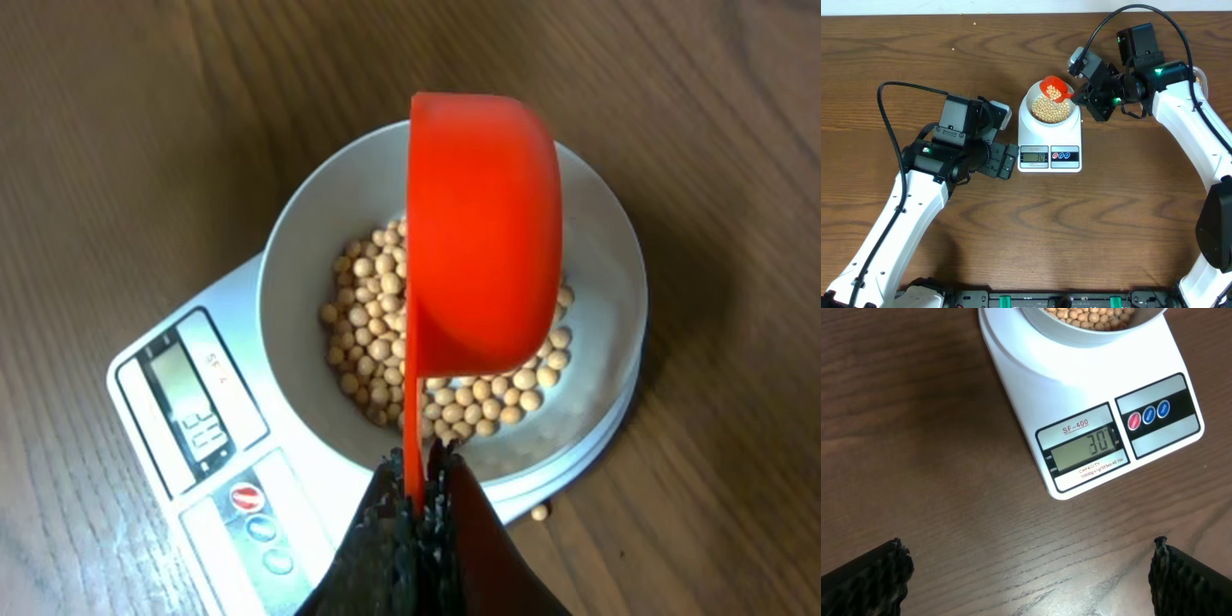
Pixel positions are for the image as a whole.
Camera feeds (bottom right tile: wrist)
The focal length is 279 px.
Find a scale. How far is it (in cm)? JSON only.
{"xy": [1090, 402], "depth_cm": 22.8}
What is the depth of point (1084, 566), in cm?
24.0
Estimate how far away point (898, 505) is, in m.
0.227
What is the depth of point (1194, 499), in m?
0.255
